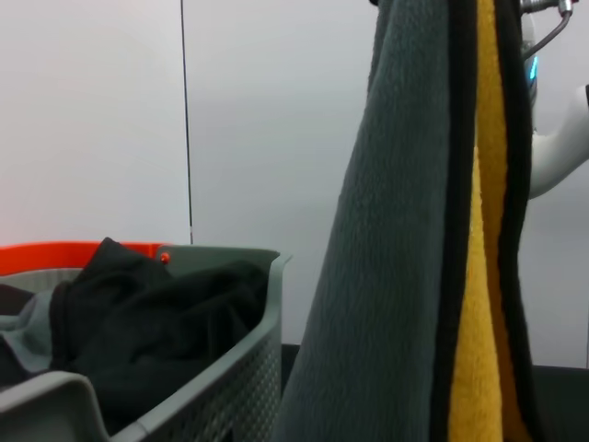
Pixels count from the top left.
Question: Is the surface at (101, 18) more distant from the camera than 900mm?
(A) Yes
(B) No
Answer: (B) No

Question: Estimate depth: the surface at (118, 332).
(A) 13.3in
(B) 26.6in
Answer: (A) 13.3in

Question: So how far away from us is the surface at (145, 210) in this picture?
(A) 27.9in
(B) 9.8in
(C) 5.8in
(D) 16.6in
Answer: (A) 27.9in

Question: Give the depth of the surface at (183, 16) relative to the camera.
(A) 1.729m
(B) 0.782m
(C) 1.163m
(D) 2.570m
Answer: (B) 0.782m

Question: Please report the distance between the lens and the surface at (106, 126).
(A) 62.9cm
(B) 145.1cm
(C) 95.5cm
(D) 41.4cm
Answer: (A) 62.9cm

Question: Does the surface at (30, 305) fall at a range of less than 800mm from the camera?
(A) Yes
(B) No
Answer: (A) Yes

